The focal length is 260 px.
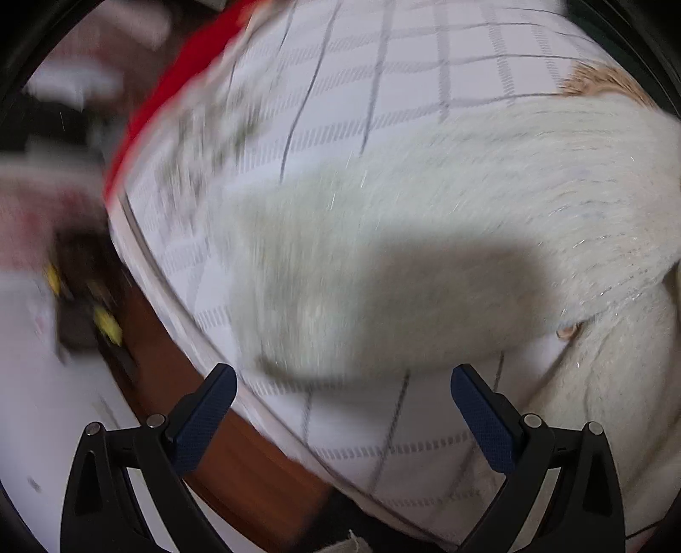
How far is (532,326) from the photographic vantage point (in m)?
0.12

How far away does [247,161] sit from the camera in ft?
0.55

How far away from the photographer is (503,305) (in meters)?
0.12

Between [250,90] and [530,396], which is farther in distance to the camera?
[250,90]

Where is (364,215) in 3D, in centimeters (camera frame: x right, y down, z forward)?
(1.3, -4.0, 14.4)

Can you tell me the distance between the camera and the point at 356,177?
5.73 inches

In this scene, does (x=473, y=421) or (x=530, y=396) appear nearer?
(x=473, y=421)

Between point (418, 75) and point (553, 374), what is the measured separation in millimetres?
217

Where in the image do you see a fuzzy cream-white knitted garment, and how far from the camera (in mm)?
[489,204], 123 mm

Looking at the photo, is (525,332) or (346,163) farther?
(346,163)

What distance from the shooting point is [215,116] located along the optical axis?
177 mm

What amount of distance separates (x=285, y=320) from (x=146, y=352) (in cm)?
131.1

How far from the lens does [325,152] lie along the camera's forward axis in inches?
5.94

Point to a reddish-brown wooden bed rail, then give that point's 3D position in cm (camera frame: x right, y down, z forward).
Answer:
(238, 459), at (-43.1, 72.9, 84.3)

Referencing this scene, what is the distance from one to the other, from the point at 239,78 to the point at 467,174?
0.22 m

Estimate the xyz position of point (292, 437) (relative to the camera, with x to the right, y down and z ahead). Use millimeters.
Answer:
(-35, 110, 161)

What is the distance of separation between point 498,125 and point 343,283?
0.15 m

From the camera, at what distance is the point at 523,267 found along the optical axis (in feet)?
0.39

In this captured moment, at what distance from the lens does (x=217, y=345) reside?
17.8 cm
